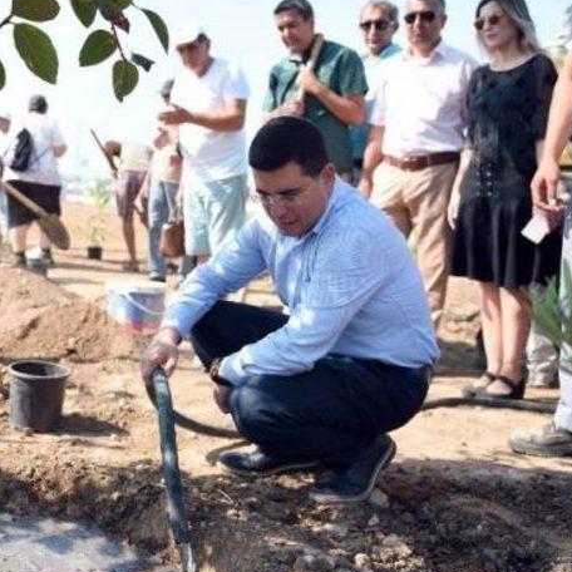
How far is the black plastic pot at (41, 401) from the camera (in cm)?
385.5
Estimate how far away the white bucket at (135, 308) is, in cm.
534.8
